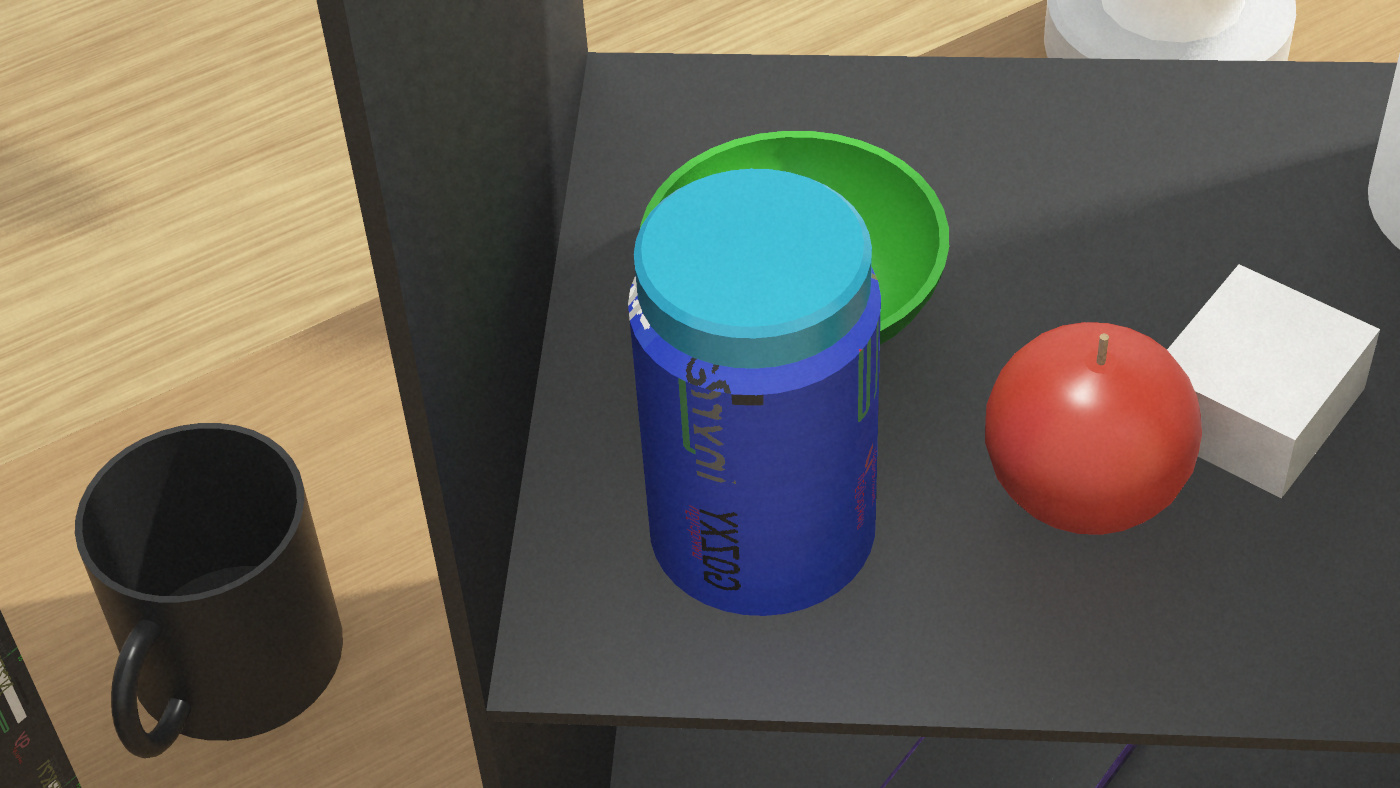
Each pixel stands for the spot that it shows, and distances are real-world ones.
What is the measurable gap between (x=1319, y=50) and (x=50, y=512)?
69.0 cm

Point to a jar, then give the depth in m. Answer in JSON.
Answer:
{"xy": [757, 389], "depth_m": 0.574}

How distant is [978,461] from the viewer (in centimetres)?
68.5

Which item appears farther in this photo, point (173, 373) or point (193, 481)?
point (173, 373)

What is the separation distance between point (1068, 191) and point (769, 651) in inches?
8.13

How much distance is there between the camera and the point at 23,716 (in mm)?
864

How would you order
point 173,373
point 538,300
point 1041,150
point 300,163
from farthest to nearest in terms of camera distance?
point 300,163 > point 173,373 > point 1041,150 > point 538,300

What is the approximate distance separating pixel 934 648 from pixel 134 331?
1.487 meters

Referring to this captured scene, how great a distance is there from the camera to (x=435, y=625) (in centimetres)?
100.4

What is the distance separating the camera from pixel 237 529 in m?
1.005

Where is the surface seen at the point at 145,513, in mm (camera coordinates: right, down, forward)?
(-234, 50, 975)

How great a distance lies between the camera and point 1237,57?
1.174 meters

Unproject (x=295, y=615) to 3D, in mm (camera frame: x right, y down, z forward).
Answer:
(-164, 90, 938)

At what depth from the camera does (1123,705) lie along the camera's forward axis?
627 millimetres

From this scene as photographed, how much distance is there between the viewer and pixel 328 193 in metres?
2.119

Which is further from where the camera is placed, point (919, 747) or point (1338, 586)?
point (919, 747)

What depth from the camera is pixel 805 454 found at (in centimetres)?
59.5

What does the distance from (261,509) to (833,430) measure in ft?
1.497
